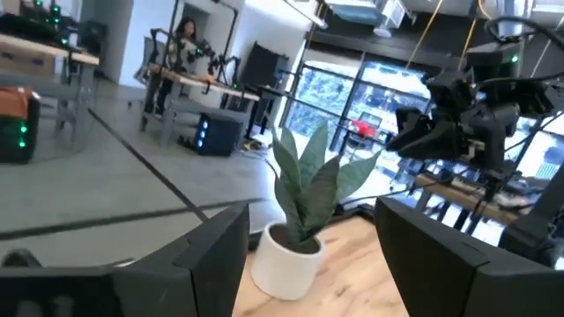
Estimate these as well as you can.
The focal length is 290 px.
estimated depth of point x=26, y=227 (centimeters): 155.4
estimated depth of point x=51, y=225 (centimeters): 162.1
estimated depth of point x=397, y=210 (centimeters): 9.3
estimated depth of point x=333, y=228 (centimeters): 69.0
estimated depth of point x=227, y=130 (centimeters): 358.6
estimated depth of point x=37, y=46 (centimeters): 192.8
